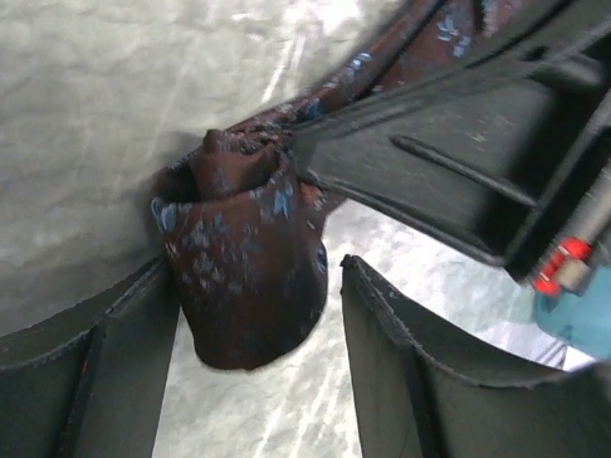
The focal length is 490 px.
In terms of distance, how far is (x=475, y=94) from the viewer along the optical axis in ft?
0.49

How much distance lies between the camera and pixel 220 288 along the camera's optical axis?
0.13 meters

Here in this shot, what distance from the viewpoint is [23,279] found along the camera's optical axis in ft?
0.40

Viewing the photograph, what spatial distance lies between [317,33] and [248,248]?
3.76 inches

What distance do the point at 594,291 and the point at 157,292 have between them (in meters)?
0.57

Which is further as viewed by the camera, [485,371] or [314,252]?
[314,252]

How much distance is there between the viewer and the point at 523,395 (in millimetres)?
45

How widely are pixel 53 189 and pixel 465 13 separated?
213mm

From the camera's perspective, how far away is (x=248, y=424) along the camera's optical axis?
207 mm

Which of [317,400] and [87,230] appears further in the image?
[317,400]

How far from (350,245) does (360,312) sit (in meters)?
0.12

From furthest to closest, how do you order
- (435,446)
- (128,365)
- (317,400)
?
(317,400), (128,365), (435,446)

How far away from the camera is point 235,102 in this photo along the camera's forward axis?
0.16m

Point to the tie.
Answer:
(247,269)

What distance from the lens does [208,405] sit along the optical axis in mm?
186

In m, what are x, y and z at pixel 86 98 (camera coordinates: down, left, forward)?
(-0.033, 0.056, 0.121)

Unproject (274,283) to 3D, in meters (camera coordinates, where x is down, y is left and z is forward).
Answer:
(0.015, 0.008, 0.135)

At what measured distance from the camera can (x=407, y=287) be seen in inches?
11.39
